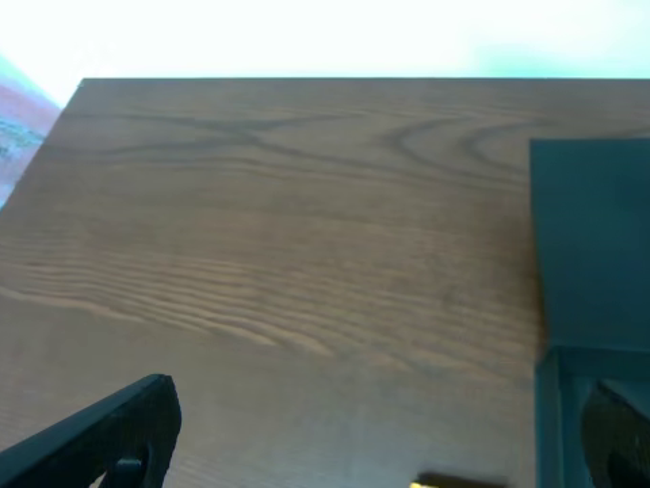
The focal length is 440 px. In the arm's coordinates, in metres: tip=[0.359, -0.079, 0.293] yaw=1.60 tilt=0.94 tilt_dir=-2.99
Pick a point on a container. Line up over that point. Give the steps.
Container: pixel (645, 232)
Spot straight below the gripper: (435, 451)
Error right in the image ≈ 0.196 m
Error up in the image ≈ 0.175 m
Image right, in the arm's axes = (cos(yaw), sin(yaw)) = (cos(1.60), sin(1.60)) = (-0.029, 1.000)
Image up, in the arm's axes = (-sin(yaw), cos(yaw)) = (-1.000, -0.029)
Move = error right × image right + error up × image up = 0.196 × (-0.029, 1.000) + 0.175 × (-1.000, -0.029) = (-0.181, 0.191) m
Target = tip + move = (0.359, -0.079) + (-0.181, 0.191) = (0.178, 0.112) m
Length of the move = √((-0.181)² + 0.191²) = 0.263 m
Lined up before moving (within 0.02 m)? 0.263 ≥ 0.02, so no
